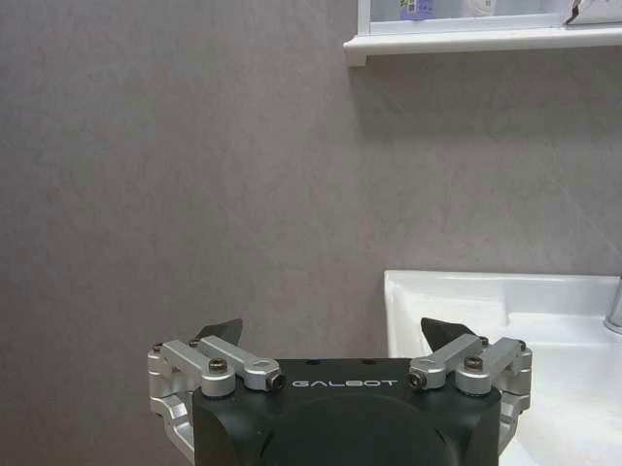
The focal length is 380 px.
Question: Which object, the cabinet @ (466, 40) or the surface at (103, 199), has more distance to the camera?
Answer: The surface at (103, 199)

Question: Can you measure the cabinet @ (466, 40) to the surface at (135, 263), in m?
Answer: 0.720 metres

Question: Please tell me the depth of the surface at (110, 126) as seen from the camera. Give it in m.
Answer: 0.732 metres

Question: Which one's nearer, the surface at (135, 263) or the surface at (566, 136)?
Answer: The surface at (566, 136)

Question: Depth of the surface at (558, 395) from the viewer, in m?
Answer: 0.595 metres

Question: Depth to the surface at (522, 184), please. Give it in m.
Answer: 0.660 metres

Question: From the camera, how far is the surface at (117, 154), in m?
Answer: 0.745 metres

